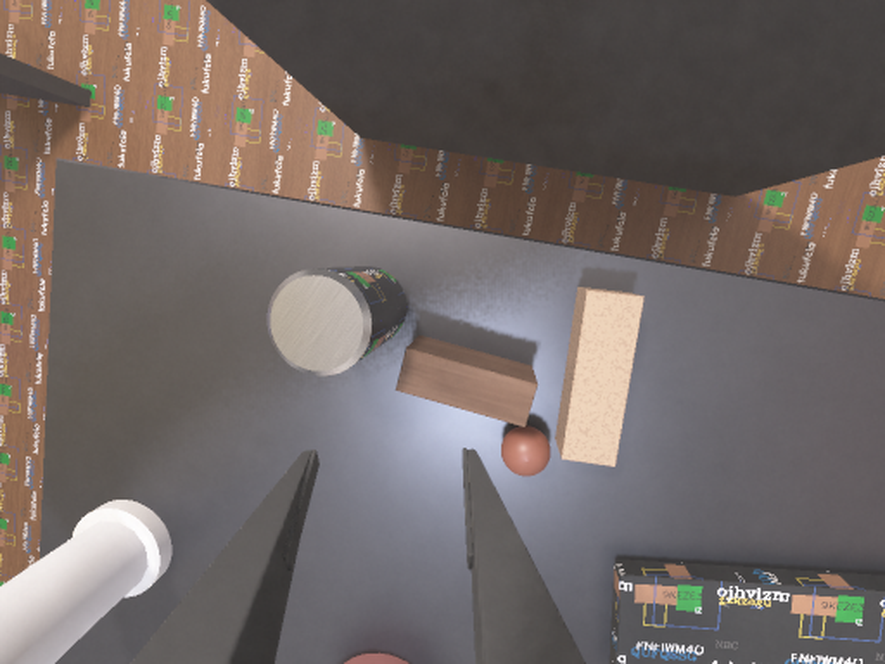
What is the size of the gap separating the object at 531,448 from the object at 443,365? About 15 mm.
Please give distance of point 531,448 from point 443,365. About 98 mm.
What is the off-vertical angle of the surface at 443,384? About 90 deg.
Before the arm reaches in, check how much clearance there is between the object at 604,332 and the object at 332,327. About 135 mm.
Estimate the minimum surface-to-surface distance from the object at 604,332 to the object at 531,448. About 6 mm.
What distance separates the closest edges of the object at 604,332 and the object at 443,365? About 27 mm.
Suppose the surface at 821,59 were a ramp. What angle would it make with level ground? About 90 deg.
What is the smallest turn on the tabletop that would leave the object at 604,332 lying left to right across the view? About 84 deg.
